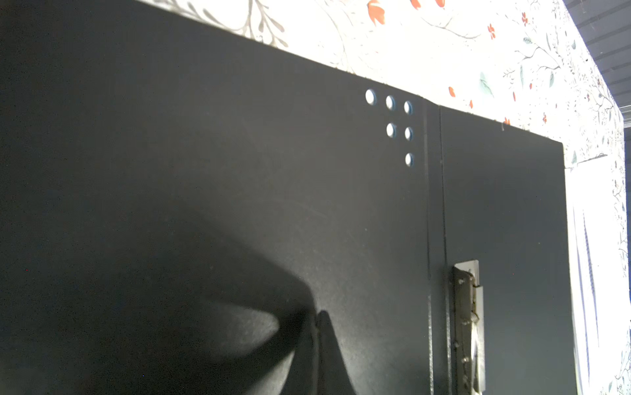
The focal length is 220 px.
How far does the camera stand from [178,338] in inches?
2.92

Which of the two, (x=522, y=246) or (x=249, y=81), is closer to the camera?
(x=249, y=81)

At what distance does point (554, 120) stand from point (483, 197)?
218mm

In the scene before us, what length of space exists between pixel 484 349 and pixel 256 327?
183mm

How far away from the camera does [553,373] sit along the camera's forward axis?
0.767 ft

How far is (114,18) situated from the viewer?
2.74 inches

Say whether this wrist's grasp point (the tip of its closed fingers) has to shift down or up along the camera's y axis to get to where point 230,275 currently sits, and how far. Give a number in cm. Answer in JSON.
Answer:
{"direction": "up", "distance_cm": 2.3}

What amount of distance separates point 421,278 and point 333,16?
0.480 ft

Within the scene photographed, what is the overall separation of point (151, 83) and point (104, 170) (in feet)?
0.099

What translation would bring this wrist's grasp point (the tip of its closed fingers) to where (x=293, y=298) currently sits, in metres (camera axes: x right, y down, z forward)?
(-0.009, -0.010, 0.001)

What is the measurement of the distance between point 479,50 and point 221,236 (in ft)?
0.799

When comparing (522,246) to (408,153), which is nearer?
(408,153)

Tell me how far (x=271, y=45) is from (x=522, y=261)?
267 mm

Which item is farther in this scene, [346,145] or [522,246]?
[522,246]

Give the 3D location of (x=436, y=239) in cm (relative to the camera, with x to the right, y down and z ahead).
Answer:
(7.9, 2.6, 14.5)

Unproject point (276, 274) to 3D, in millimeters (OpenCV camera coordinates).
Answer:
(-16, 30, 92)

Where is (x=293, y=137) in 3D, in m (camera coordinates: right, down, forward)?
(-0.010, -0.025, 0.098)

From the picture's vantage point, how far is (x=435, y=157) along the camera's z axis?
149 mm

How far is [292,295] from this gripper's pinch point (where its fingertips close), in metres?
0.015

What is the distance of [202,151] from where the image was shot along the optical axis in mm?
80

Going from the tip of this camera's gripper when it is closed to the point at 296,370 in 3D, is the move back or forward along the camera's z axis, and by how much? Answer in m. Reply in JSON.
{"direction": "back", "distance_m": 0.030}

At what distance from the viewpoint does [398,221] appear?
0.128m

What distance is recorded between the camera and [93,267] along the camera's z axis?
65mm

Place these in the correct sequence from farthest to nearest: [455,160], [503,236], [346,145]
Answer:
[503,236]
[455,160]
[346,145]

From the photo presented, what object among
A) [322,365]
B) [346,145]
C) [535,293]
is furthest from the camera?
[535,293]

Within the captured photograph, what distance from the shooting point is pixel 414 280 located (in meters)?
0.133

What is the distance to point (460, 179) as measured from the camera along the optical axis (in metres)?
0.162
